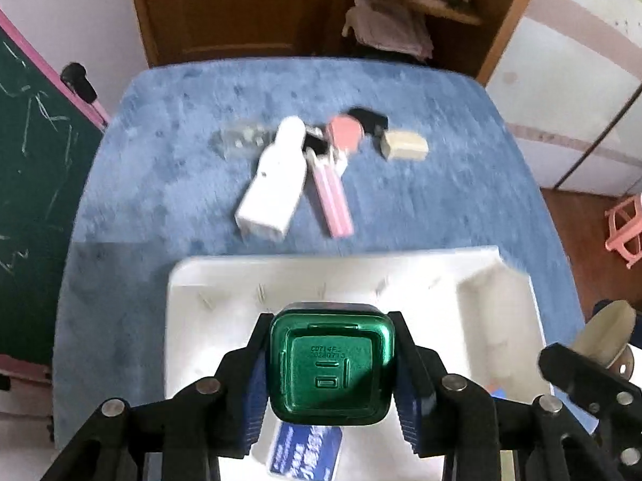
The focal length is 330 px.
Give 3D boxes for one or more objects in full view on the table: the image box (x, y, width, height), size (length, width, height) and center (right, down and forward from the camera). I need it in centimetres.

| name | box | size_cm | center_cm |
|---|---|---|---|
| white bottle | [235, 116, 72, 126] | [13.5, 5.7, 4.8] | [-4.7, -6.7, 35.3] |
| pink tube | [310, 156, 44, 82] | [8.9, 2.6, 3.6] | [1.1, -4.5, 35.5] |
| beige block | [381, 130, 48, 31] | [6.0, 3.3, 2.3] | [10.7, -12.2, 41.0] |

